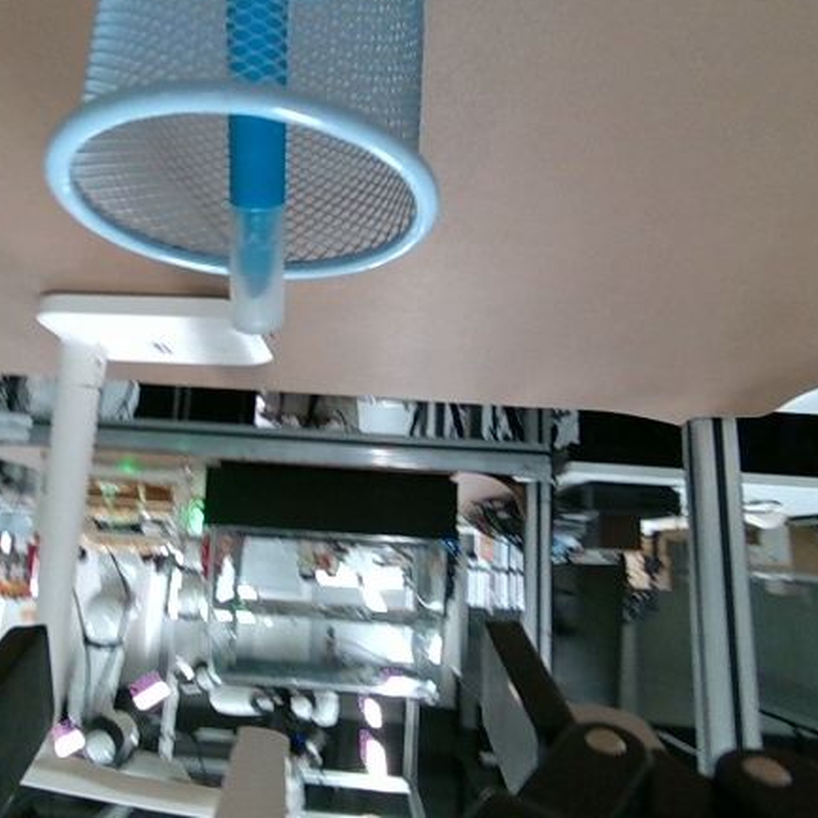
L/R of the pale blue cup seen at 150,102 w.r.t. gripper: left
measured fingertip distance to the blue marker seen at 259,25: 12.6cm
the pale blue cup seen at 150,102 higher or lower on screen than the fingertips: higher
